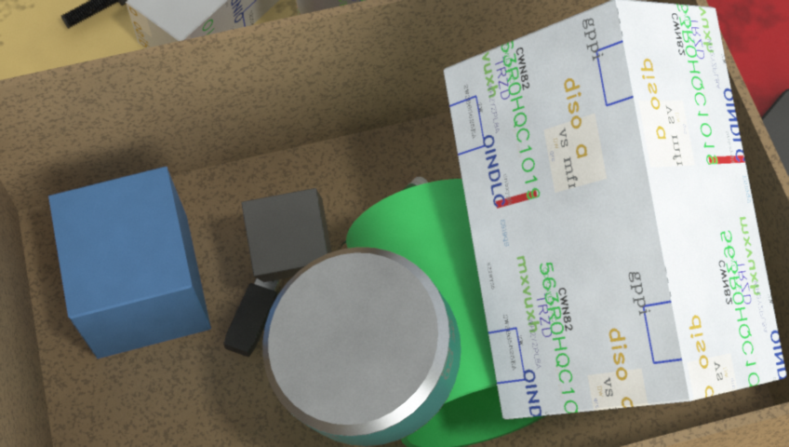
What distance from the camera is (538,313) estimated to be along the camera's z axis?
1.805 feet

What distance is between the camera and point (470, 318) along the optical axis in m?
0.595

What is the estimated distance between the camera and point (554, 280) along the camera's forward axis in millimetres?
542

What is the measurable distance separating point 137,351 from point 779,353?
0.338 meters

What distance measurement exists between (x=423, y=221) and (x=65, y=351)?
0.714 ft

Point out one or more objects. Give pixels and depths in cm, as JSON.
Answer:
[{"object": "cube", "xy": [286, 233], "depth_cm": 65.4}, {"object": "box", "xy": [613, 213], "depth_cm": 51.6}]

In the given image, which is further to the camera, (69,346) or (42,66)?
(42,66)

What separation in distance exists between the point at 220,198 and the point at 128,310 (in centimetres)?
11.0

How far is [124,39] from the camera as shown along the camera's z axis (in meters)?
0.796

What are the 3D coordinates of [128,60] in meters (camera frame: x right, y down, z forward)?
(-0.132, -0.081, 0.642)

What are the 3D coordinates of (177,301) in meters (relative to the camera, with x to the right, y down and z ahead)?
(-0.110, 0.039, 0.658)

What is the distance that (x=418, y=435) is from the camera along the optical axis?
0.636m

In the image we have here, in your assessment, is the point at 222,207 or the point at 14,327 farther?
the point at 222,207

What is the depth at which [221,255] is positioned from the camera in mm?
723

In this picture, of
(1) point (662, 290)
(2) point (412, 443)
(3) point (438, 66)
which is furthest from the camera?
(3) point (438, 66)

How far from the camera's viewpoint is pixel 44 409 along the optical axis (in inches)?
26.46

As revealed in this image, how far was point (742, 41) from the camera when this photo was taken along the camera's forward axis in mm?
792

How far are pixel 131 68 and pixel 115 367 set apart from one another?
161mm
